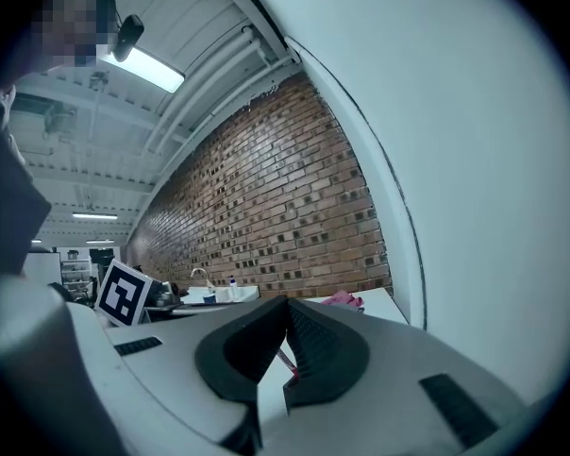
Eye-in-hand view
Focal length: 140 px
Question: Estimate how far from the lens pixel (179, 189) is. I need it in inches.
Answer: 62.9 inches

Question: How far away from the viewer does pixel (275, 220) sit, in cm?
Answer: 94.3 centimeters

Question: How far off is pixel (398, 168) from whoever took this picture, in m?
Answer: 0.277 meters

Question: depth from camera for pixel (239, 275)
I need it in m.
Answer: 1.061 meters

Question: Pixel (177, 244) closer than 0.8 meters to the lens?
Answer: No

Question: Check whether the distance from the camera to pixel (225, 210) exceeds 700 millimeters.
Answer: Yes

